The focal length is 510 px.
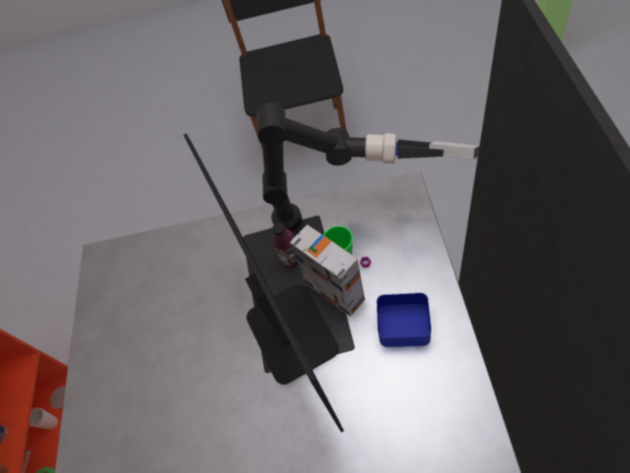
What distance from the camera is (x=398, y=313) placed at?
4.092ft

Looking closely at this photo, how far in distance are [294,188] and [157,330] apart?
52.68 inches

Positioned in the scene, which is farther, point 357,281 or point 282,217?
point 282,217

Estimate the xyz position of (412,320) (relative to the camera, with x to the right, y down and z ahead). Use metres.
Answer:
(0.233, 0.201, 1.232)

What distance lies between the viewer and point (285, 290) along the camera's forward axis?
1323 millimetres

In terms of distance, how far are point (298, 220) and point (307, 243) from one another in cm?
26.6

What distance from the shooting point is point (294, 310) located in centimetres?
128.9

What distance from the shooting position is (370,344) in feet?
4.007

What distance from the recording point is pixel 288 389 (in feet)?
3.926

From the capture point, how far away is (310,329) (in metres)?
1.254

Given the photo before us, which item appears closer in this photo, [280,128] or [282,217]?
[280,128]

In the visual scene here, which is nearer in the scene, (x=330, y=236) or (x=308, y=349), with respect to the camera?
(x=308, y=349)

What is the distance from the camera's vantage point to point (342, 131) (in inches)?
49.72

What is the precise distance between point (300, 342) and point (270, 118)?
0.531 metres

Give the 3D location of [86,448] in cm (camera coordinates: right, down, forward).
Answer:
(-53.5, 49.5, 120.4)

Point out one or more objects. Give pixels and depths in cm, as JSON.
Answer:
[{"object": "bottle", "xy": [283, 245], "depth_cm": 127.3}, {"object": "block", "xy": [457, 150], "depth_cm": 121.2}, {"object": "monitor", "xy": [295, 313], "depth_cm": 128.4}, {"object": "bin", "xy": [403, 319], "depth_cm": 123.6}]

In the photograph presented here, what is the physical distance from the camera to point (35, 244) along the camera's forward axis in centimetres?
263.1

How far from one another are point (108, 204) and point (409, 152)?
1981mm
